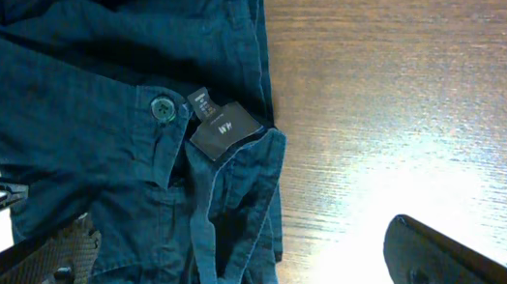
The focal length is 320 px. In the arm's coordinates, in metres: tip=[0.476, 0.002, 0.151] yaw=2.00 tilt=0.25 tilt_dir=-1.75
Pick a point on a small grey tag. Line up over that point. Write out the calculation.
Small grey tag: pixel (230, 126)
Where the gripper would land: (282, 103)
Offset right in the picture ≈ -0.031 m
Offset up in the picture ≈ -0.008 m
Picture right, in the arm's axes = (cos(yaw), sin(yaw)) = (cos(2.00), sin(2.00)) = (-0.416, 0.909)
Picture up, in the arm's axes = (-sin(yaw), cos(yaw)) = (-0.909, -0.416)
Move = offset right × picture right + offset up × picture up = -0.031 × (-0.416, 0.909) + (-0.008) × (-0.909, -0.416) = (0.020, -0.025) m
New position = tip + move = (0.476, 0.002) + (0.020, -0.025) = (0.496, -0.023) m
Distance to move = √(0.020² + (-0.025)²) = 0.032 m
Lined up to begin with (within 0.02 m)? 0.032 ≥ 0.02, so no
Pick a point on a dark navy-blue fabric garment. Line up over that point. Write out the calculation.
Dark navy-blue fabric garment: pixel (138, 30)
Where the gripper would land: (282, 103)
Offset right in the picture ≈ -0.108 m
Offset up in the picture ≈ 0.054 m
Picture right, in the arm's axes = (cos(yaw), sin(yaw)) = (cos(2.00), sin(2.00)) = (-0.416, 0.909)
Picture up, in the arm's axes = (-sin(yaw), cos(yaw)) = (-0.909, -0.416)
Move = offset right × picture right + offset up × picture up = -0.108 × (-0.416, 0.909) + 0.054 × (-0.909, -0.416) = (-0.004, -0.121) m
New position = tip + move = (0.476, 0.002) + (-0.004, -0.121) = (0.472, -0.119) m
Distance to move = √((-0.004)² + (-0.121)²) = 0.121 m
Lined up to begin with (within 0.02 m)? 0.121 ≥ 0.02, so no
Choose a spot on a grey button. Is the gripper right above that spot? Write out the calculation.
Grey button: pixel (162, 104)
Where the gripper would land: (282, 103)
Offset right in the picture ≈ -0.079 m
Offset up in the picture ≈ 0.005 m
Picture right, in the arm's axes = (cos(yaw), sin(yaw)) = (cos(2.00), sin(2.00)) = (-0.416, 0.909)
Picture up, in the arm's axes = (-sin(yaw), cos(yaw)) = (-0.909, -0.416)
Move = offset right × picture right + offset up × picture up = -0.079 × (-0.416, 0.909) + 0.005 × (-0.909, -0.416) = (0.028, -0.074) m
New position = tip + move = (0.476, 0.002) + (0.028, -0.074) = (0.504, -0.072) m
Distance to move = √(0.028² + (-0.074)²) = 0.079 m
Lined up (within 0.02 m)? 0.079 ≥ 0.02, so no
